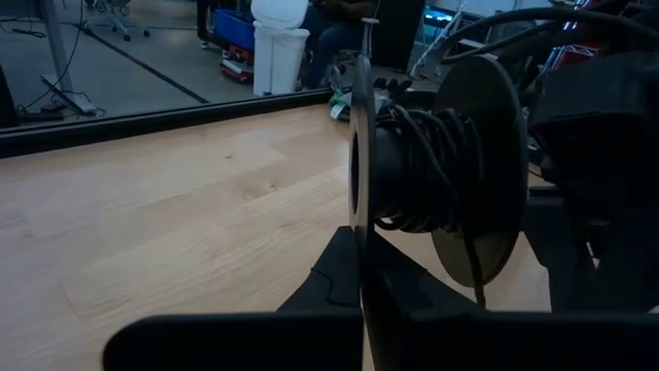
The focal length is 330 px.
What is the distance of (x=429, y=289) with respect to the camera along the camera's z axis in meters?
0.067

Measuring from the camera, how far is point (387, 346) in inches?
3.01

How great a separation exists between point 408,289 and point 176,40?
4.828 meters

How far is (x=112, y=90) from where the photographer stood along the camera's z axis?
8.115 ft

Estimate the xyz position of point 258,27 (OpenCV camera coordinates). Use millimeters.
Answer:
(-573, -1266, 2611)

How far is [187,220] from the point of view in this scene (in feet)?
0.895

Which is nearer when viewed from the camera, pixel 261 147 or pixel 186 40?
pixel 261 147

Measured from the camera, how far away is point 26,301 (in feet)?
0.619

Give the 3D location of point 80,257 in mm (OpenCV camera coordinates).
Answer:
(-168, 46, 221)

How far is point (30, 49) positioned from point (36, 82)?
0.841 m

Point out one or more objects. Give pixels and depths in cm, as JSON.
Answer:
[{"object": "round black spool", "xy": [434, 170], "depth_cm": 10.4}]

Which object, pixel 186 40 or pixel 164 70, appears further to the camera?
pixel 186 40

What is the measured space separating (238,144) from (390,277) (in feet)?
1.177

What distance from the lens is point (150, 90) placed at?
8.614 feet

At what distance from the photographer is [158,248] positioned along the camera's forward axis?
0.791 feet

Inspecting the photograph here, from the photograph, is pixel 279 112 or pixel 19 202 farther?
pixel 279 112

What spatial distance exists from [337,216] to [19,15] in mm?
2697

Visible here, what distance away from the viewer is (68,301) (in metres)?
0.194
